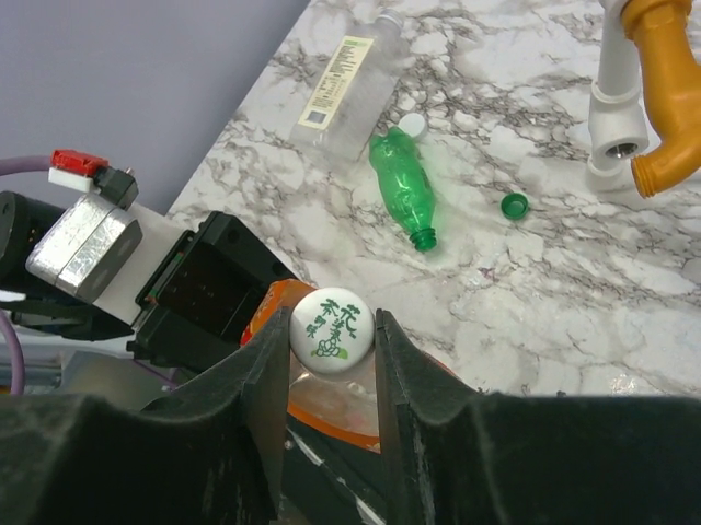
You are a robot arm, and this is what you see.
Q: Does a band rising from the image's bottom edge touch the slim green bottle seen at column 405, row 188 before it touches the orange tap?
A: yes
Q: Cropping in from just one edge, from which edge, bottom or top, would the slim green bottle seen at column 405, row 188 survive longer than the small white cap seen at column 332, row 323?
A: bottom
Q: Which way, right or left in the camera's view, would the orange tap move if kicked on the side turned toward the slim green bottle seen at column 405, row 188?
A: right
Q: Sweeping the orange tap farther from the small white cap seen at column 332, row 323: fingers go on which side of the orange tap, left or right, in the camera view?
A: left
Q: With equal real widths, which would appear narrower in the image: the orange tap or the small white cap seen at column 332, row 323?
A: the orange tap
